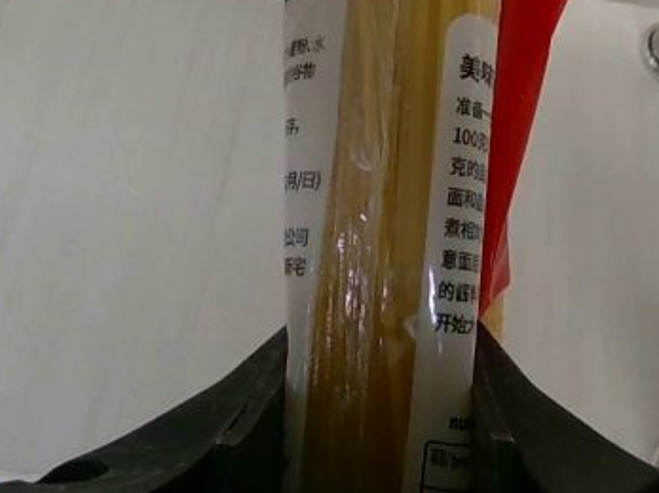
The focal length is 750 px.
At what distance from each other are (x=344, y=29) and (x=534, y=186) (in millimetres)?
158

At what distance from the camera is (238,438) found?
89 mm

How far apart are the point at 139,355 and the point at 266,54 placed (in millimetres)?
116

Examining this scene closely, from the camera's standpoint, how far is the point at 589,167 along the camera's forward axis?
0.843 ft

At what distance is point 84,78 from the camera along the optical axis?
0.268 metres

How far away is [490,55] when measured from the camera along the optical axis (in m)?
0.115

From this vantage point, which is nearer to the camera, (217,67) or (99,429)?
(99,429)

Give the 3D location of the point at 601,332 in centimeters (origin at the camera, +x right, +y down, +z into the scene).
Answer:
(8.8, 2.8, 23.5)

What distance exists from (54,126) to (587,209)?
0.602ft

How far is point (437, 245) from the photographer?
0.352 feet

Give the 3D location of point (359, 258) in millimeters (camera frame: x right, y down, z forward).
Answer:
(5, 2, 108)

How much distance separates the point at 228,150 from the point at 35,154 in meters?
0.063

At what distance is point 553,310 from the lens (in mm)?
238

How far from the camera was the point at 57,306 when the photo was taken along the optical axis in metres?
0.238

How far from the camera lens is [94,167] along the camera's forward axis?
0.255 meters

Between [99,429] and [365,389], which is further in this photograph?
[99,429]

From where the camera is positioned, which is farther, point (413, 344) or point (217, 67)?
point (217, 67)

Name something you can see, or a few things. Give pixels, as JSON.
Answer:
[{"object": "red-and-clear packet", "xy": [390, 131]}]
